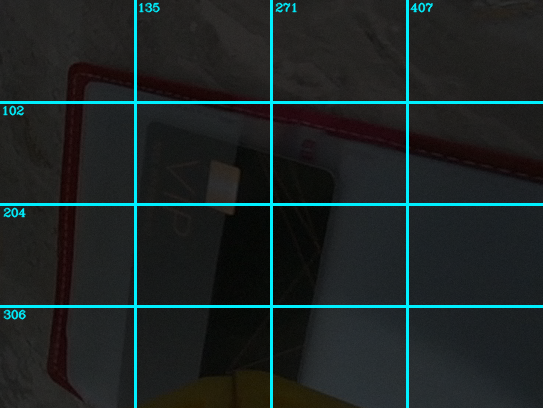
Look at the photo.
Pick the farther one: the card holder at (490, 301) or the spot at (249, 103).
the spot at (249, 103)
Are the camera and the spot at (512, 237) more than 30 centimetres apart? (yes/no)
no
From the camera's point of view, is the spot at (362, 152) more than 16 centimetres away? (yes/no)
no
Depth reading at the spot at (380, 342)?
12.4 centimetres
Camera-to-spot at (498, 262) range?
11.0 centimetres
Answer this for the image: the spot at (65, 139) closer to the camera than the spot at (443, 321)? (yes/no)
no
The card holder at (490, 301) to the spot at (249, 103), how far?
6.7 centimetres
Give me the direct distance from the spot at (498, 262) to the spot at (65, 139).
12.9 centimetres
